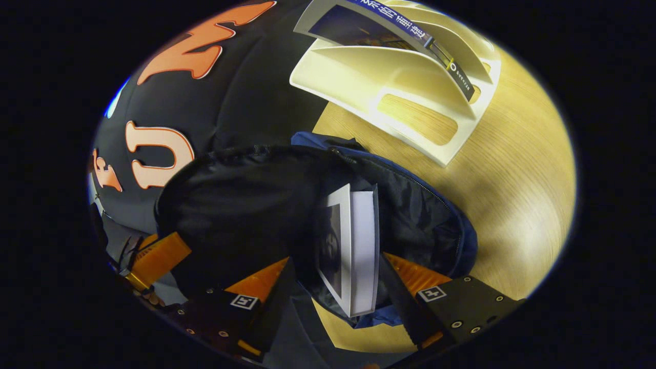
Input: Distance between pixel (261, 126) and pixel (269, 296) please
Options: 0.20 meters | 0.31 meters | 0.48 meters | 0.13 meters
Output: 0.48 meters
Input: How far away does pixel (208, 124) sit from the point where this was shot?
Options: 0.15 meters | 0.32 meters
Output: 0.32 meters
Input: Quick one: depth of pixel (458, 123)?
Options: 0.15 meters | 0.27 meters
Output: 0.15 meters
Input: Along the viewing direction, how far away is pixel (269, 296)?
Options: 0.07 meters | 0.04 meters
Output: 0.07 meters
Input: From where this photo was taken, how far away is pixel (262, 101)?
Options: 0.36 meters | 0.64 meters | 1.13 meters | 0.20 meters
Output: 0.36 meters
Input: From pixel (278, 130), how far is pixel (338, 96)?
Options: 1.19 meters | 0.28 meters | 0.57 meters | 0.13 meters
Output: 0.28 meters
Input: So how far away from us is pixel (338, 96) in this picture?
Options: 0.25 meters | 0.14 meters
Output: 0.25 meters
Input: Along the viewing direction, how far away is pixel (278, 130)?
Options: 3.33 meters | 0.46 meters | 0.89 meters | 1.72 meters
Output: 0.46 meters
